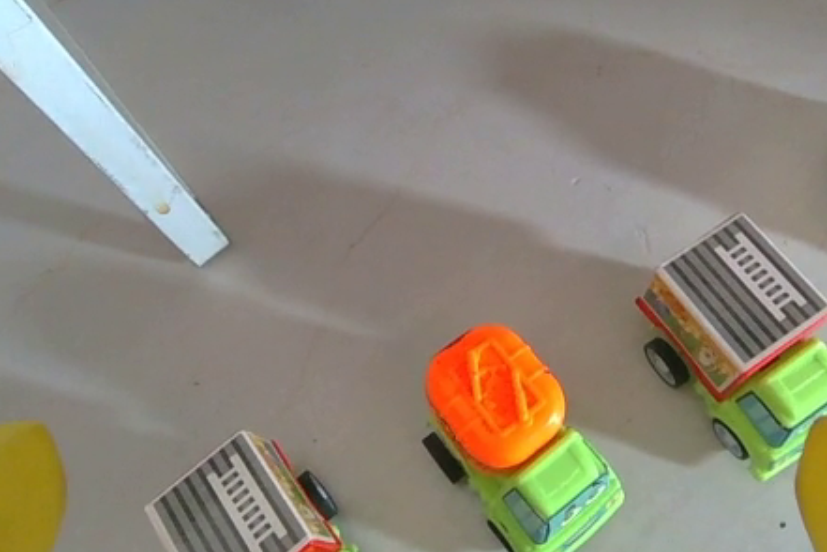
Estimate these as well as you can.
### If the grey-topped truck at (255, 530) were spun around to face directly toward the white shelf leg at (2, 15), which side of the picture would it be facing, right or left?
Left

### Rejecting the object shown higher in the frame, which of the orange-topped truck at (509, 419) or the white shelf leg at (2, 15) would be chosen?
The orange-topped truck

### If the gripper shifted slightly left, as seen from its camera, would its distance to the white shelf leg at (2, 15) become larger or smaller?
Smaller

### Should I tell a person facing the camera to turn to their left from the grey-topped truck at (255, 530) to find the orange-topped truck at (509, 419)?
Yes

